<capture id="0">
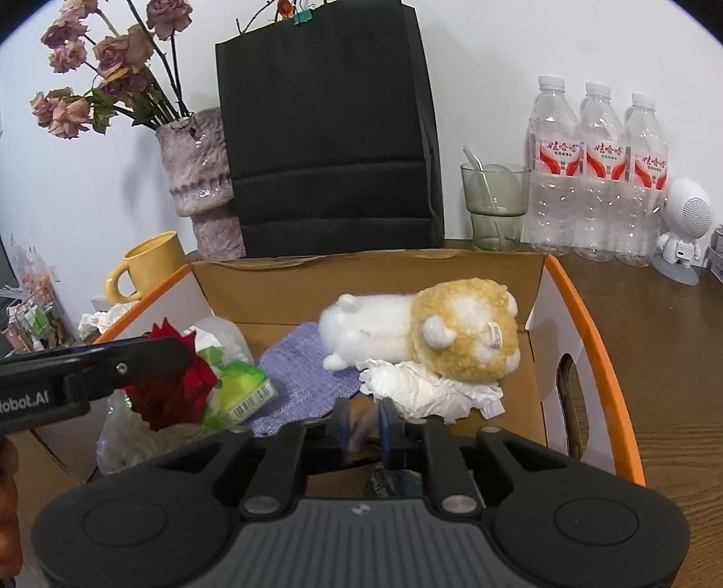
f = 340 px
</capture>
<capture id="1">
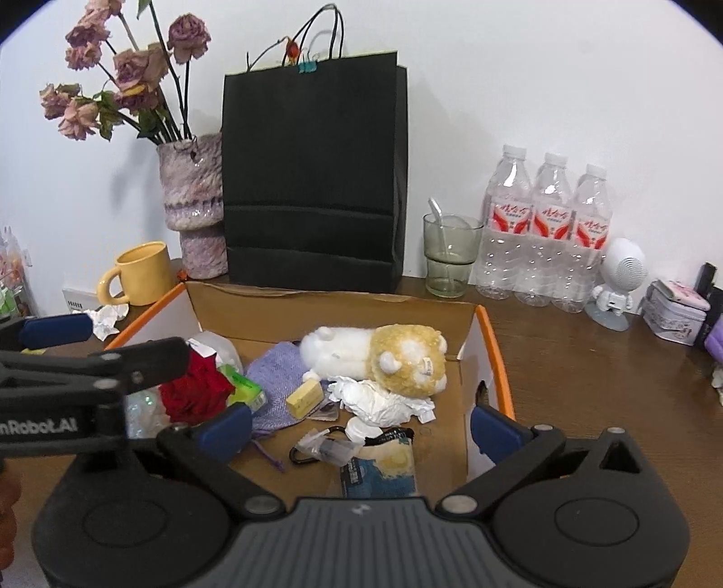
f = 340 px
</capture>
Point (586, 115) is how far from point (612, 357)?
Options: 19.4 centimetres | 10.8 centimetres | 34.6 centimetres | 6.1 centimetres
34.6 centimetres
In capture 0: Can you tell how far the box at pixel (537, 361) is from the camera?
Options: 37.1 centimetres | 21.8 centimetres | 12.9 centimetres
21.8 centimetres
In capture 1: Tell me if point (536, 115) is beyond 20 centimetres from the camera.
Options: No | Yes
Yes
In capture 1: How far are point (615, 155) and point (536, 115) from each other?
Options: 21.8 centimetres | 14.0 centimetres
14.0 centimetres
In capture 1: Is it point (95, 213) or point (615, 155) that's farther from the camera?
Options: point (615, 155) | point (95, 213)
point (95, 213)
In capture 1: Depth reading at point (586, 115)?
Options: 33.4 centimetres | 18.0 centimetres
33.4 centimetres
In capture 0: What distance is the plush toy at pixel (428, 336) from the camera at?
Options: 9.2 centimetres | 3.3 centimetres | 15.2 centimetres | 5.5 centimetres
15.2 centimetres
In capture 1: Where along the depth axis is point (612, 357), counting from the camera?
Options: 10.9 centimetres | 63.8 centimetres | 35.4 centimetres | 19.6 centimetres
35.4 centimetres
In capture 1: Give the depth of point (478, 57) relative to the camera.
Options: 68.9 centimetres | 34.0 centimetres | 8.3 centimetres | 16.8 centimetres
34.0 centimetres
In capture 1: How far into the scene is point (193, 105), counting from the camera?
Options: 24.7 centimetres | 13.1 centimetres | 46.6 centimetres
46.6 centimetres
